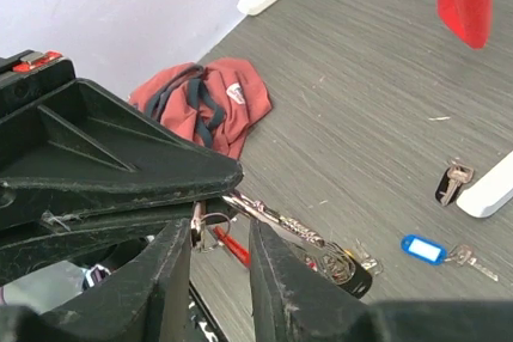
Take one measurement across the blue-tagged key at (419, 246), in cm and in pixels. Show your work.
Actual span ≈ 4.6 cm
Opposite edges: (402, 239), (443, 258)
Span in the image = sqrt((443 - 402)^2 + (258 - 239)^2) = 45 px
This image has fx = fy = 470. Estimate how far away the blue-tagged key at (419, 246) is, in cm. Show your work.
Depth = focal length * actual span / span in the image = 470 * 4.6 / 45 = 48.0 cm
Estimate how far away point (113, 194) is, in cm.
15.4
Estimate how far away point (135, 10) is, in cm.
81.4
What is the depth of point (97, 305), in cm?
8.0
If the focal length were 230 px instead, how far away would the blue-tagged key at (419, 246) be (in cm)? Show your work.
Depth = focal length * actual span / span in the image = 230 * 4.6 / 45 = 23.5 cm
